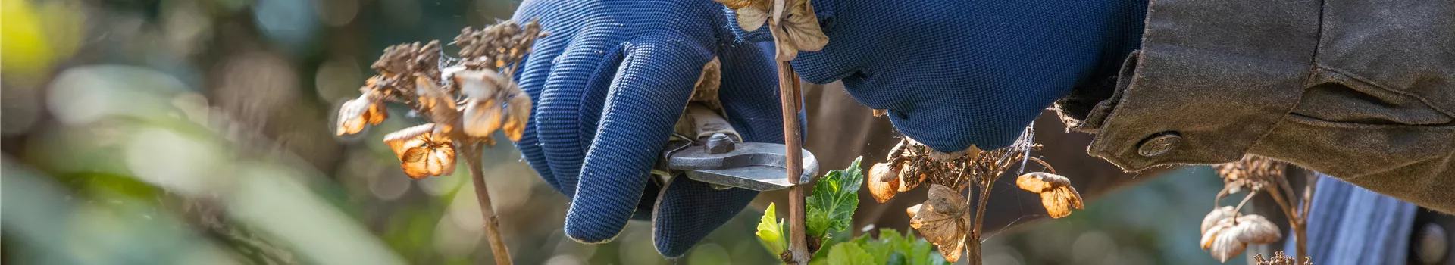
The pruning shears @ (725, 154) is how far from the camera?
685 mm
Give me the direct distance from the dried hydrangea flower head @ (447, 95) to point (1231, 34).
353 mm
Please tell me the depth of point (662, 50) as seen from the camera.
706 mm
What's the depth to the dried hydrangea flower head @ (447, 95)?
600 mm
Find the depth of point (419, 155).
655 mm
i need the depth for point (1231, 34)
613 mm
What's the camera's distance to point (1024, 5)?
620 mm
